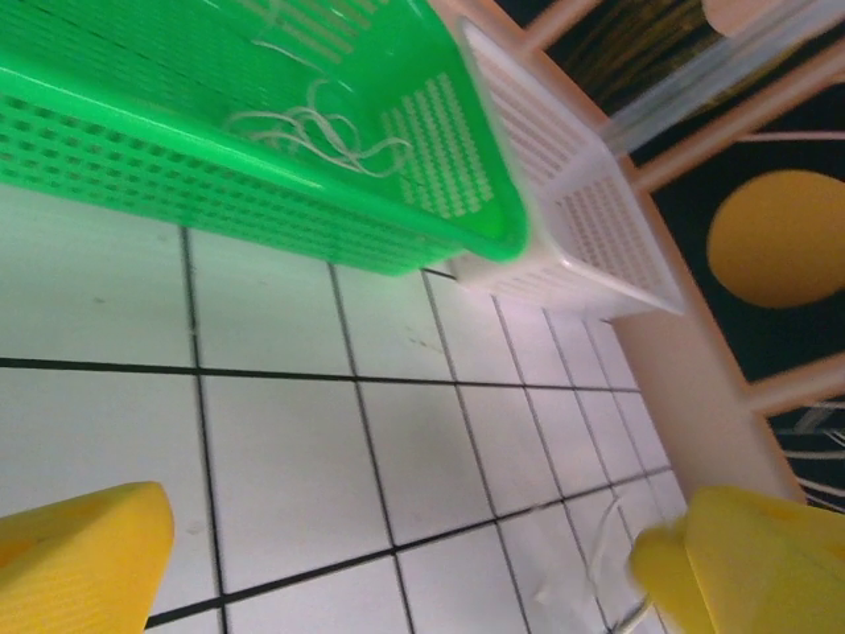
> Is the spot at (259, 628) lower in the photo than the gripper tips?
yes
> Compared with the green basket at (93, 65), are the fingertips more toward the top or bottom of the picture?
bottom
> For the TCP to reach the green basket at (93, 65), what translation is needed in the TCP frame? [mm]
left 176, up 71, forward 236
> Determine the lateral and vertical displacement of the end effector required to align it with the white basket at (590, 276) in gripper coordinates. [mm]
right 129, down 77
